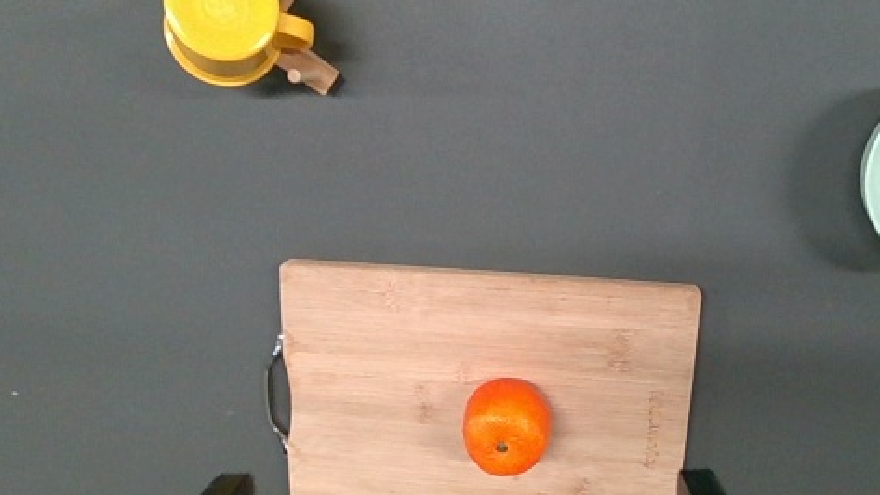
Compared with the wooden board at (387, 345), is the orange at (506, 415) the object that calls for a wider grip from the robot hand?
No.
Which one would leave less free room on a small plate if set down on it, the orange at (506, 415) or the wooden board at (387, 345)?
The wooden board.
